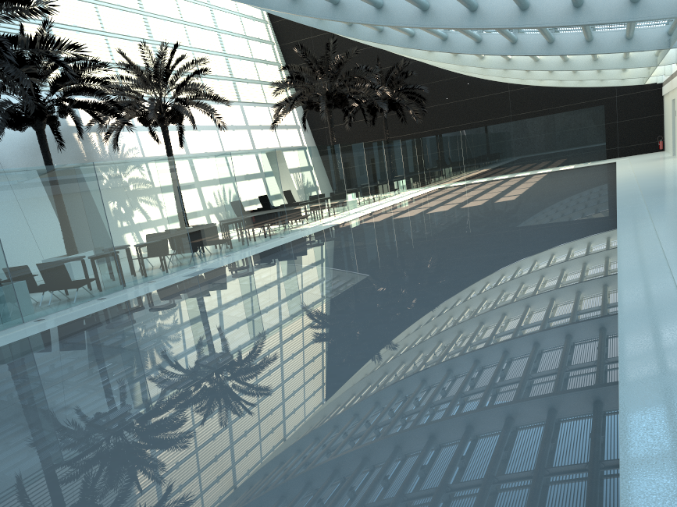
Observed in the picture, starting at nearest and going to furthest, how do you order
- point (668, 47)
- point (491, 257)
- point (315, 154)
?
point (491, 257) < point (668, 47) < point (315, 154)

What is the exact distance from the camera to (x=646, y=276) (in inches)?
315

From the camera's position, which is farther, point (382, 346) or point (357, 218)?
point (357, 218)

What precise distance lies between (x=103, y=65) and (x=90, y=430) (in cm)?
1585

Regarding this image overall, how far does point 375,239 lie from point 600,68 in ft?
41.8

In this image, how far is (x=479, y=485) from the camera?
11.6 feet

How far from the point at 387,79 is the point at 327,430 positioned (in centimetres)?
3742

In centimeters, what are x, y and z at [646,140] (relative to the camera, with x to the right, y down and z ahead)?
(1543, -554, 3621)

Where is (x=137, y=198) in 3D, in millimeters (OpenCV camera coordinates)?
(-4464, -1195, 15367)

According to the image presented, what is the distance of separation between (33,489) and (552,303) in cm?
548

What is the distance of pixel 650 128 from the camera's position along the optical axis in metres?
36.1

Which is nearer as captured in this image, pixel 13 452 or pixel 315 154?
pixel 13 452

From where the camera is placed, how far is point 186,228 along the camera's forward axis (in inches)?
669

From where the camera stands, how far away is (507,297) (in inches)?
319

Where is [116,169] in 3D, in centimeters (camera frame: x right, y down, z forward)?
(-473, -176, 1487)

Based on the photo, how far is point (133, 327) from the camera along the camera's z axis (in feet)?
32.8

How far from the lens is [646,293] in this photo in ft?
23.6

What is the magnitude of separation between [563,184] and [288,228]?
394 inches

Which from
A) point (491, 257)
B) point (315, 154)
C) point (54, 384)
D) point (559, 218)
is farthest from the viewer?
point (315, 154)

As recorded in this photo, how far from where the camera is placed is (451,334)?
6809mm

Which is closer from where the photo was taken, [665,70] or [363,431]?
[363,431]

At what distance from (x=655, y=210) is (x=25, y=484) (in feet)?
40.5

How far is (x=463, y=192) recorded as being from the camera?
98.7ft
